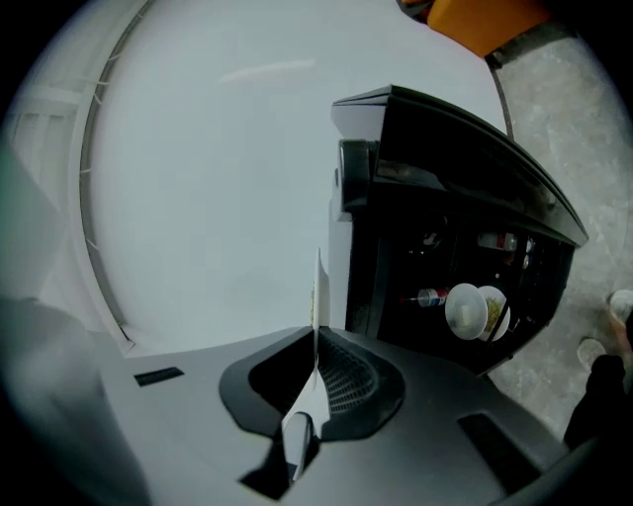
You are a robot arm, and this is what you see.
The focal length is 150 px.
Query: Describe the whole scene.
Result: A wide-angle view looks down past a grey and black gripper at a large, mostly empty white surface. On the right is an open black container with pale round dishes and some small bottle-like items inside. Beyond it are a grey floor, part of an orange object at the top, and what looks like part of a person at the right edge.
Query: I'm wondering how far the small bottle near 431,296 is from pixel 274,320. (Unit: millimetres)
Result: That's roughly 563 mm.
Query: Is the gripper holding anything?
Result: No, it doesn't appear to be.
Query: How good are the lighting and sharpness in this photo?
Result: The pale surface is brightly lit, but the picture is somewhat soft, with dark corners and deep shadow inside the black container.
